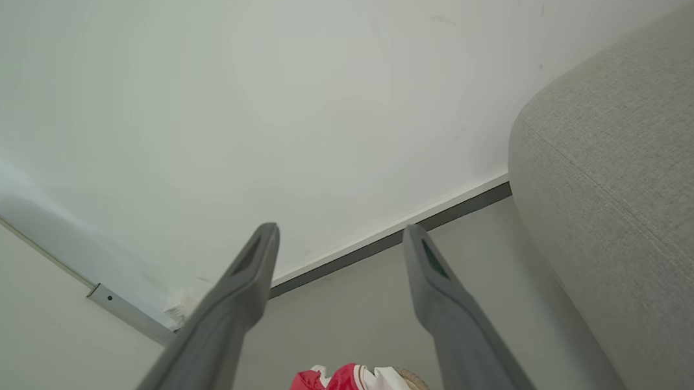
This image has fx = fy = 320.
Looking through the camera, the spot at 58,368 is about 65.6 centimeters away.
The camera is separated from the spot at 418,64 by 61.6 centimeters.
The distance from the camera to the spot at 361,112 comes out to 67.1 centimeters.
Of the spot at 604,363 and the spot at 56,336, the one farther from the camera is the spot at 56,336.
